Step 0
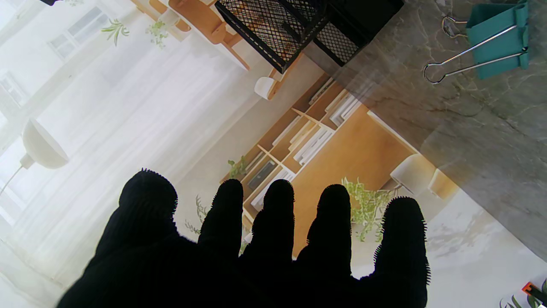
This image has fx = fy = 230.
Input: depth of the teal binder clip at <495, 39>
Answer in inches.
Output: Approximately 5.6 inches.
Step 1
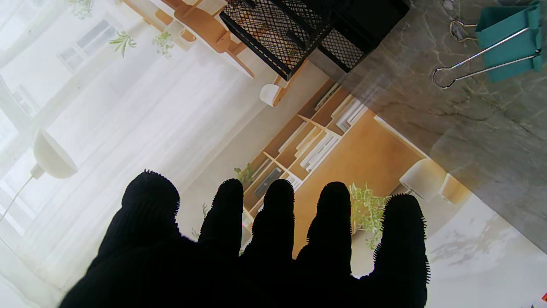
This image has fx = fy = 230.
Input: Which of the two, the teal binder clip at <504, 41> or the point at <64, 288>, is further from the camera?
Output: I think the point at <64, 288>.
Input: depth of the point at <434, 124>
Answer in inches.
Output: Maybe 13.5 inches.
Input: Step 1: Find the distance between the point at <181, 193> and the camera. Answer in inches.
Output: The point at <181, 193> sits about 20.0 inches away.
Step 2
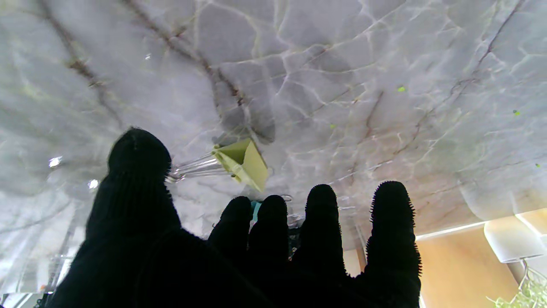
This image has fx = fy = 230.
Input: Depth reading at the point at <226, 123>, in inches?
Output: 5.8 inches, roughly.
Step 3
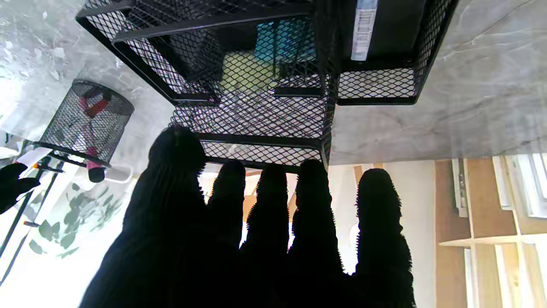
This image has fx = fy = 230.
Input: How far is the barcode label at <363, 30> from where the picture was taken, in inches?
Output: Around 6.0 inches.
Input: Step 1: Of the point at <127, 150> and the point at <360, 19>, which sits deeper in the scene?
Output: The point at <127, 150>, by depth.
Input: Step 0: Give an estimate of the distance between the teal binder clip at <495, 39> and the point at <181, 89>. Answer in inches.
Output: About 20.0 inches.
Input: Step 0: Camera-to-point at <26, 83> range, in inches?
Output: Approximately 21.3 inches.
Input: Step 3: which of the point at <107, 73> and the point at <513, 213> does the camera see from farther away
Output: The point at <107, 73>, I'd say.
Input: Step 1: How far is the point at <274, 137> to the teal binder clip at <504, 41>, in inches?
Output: It comes to 15.4 inches.
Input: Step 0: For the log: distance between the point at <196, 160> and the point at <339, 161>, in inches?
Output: Roughly 12.3 inches.
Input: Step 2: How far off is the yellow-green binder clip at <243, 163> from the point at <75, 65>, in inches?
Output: That's roughly 4.1 inches.
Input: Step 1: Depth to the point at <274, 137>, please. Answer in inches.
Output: 20.0 inches, roughly.
